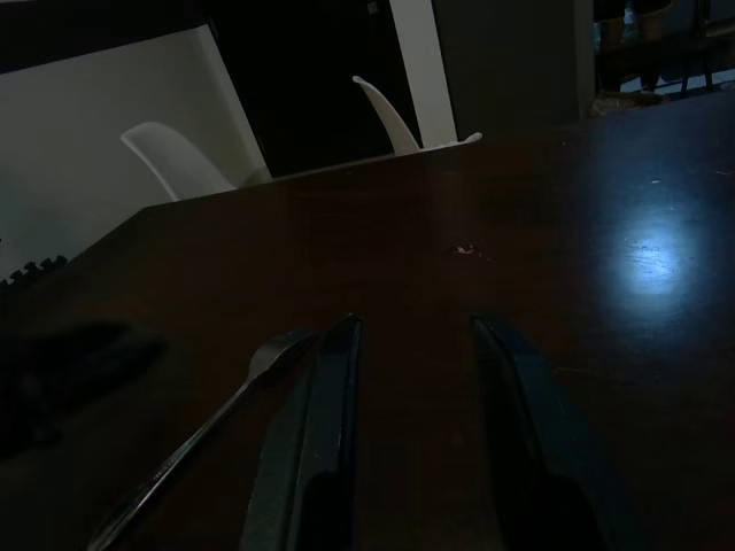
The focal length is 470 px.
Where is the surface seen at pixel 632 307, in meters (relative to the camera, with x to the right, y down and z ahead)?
(0.145, 0.018, 0.255)

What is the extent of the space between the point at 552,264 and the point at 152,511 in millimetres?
271

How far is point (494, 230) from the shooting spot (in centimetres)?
37.0

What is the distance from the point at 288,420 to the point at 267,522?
1.5 centimetres

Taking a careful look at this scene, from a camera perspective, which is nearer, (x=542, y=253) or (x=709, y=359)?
(x=709, y=359)

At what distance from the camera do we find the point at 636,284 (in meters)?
0.270

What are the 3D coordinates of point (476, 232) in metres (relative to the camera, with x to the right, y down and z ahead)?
(0.088, -0.033, 0.376)

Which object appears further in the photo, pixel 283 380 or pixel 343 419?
pixel 283 380

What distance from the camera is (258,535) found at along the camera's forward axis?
0.203 ft

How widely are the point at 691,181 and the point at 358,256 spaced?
0.851 ft

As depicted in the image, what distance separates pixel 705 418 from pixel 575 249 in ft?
0.476

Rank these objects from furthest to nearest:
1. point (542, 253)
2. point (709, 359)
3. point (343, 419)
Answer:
point (542, 253) → point (709, 359) → point (343, 419)

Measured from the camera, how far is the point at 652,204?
0.334 metres

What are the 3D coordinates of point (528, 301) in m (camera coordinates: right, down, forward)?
(0.099, 0.017, 0.284)

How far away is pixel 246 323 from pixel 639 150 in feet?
1.210

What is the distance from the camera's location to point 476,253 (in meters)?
0.350

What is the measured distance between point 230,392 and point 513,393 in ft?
0.803

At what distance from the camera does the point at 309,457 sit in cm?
6.8

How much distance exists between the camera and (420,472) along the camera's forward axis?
0.676 feet

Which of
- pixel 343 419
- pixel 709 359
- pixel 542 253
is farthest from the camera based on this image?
pixel 542 253

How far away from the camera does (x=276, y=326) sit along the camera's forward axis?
34.3 centimetres

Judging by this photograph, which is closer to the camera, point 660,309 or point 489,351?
point 489,351

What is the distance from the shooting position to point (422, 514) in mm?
190
